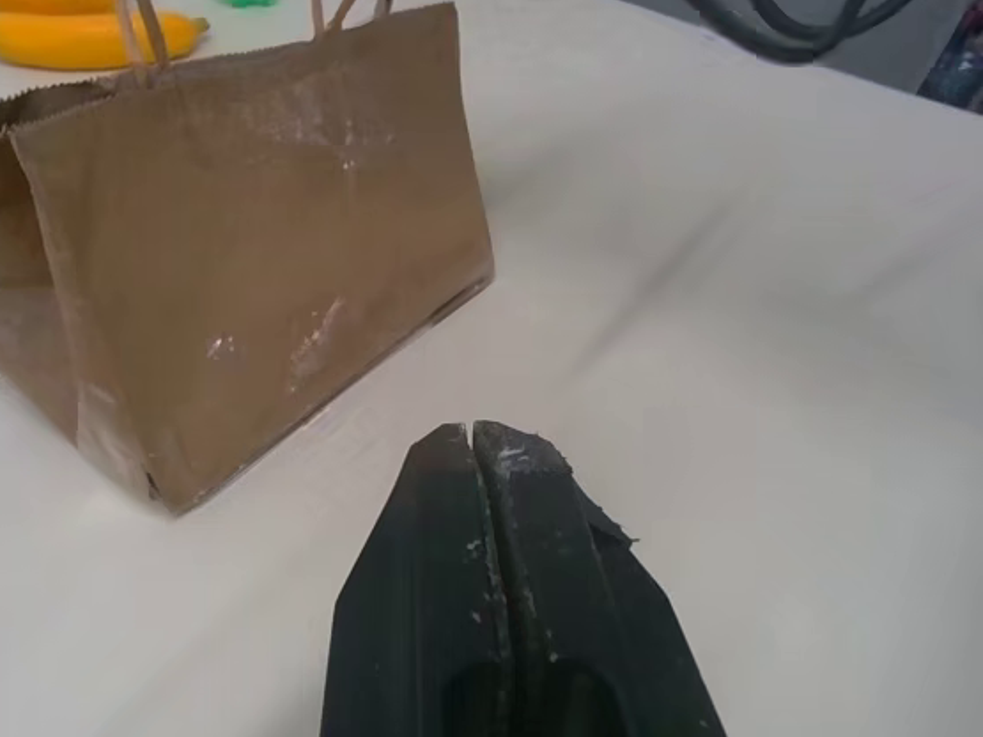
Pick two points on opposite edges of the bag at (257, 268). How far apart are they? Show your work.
Physical span ≈ 14.0 cm
Edges: (160, 61), (323, 407)
Apparent span = √((323 − 160)² + (407 − 61)²) = 382 px
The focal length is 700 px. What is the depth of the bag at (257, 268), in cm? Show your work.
Depth = focal length × physical span / apparent span = 700 × 14.0 / 382 = 25.7 cm
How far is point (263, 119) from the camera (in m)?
0.24
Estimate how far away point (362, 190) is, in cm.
28.2
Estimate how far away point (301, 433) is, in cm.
28.6
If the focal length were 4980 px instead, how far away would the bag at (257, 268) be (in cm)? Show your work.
Depth = focal length × physical span / apparent span = 4980 × 14.0 / 382 = 182.5 cm
